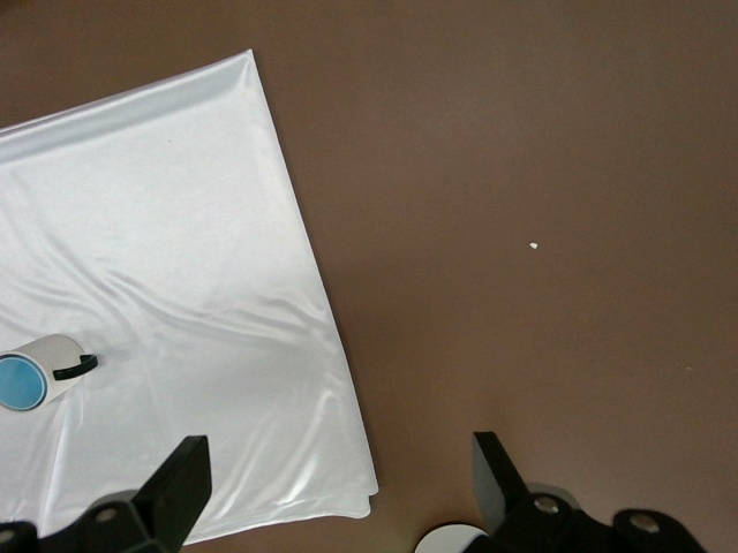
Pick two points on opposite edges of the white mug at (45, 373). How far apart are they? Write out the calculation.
Real span ≈ 8.5 cm
Edges: (34, 341), (54, 397)
Span in pixels = sqrt((54 - 34)^2 + (397 - 341)^2) = 59 px
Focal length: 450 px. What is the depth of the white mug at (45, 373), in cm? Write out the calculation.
Depth = focal length * real span / span in pixels = 450 * 8.5 / 59 = 64.8 cm
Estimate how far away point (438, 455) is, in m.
0.693
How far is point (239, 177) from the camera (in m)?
0.622
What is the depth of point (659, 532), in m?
0.091
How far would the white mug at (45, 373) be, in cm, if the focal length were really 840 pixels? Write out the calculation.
Depth = focal length * real span / span in pixels = 840 * 8.5 / 59 = 121.0 cm
